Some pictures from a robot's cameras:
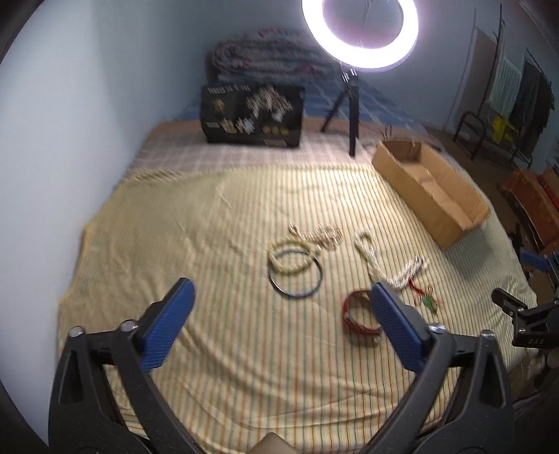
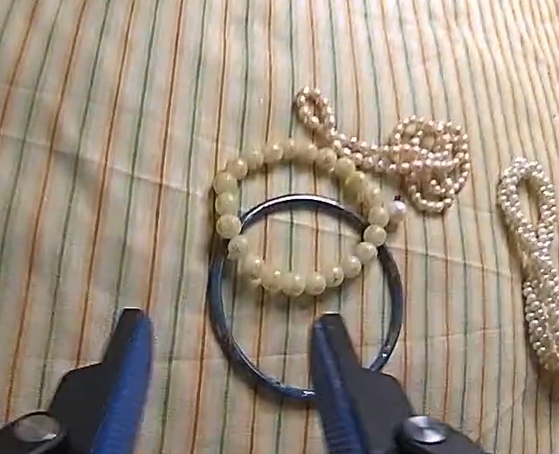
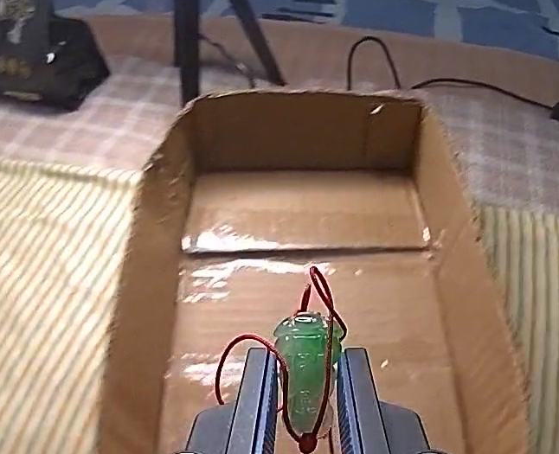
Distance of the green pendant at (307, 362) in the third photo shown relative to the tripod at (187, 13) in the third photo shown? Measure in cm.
Approx. 33.5 cm.
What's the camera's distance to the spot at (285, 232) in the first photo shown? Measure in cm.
Approx. 31.9 cm.
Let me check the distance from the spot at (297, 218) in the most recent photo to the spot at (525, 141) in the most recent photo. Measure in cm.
Approx. 21.2 cm.
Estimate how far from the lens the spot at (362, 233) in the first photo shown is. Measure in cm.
Approx. 31.8 cm.
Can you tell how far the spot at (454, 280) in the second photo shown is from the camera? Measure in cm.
Approx. 20.4 cm.
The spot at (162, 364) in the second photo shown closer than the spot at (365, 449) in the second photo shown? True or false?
False.
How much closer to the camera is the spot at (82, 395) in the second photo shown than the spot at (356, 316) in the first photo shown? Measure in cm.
15.2 cm.
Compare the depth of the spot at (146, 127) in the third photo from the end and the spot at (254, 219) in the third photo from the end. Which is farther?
The spot at (146, 127) in the third photo from the end.
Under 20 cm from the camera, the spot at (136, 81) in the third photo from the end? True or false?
False.
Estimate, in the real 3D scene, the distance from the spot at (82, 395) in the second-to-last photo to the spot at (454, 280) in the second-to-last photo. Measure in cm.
Approx. 15.7 cm.
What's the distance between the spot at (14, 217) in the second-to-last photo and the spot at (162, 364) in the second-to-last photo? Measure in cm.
Approx. 6.3 cm.
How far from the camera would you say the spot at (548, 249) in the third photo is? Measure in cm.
Approx. 32.3 cm.
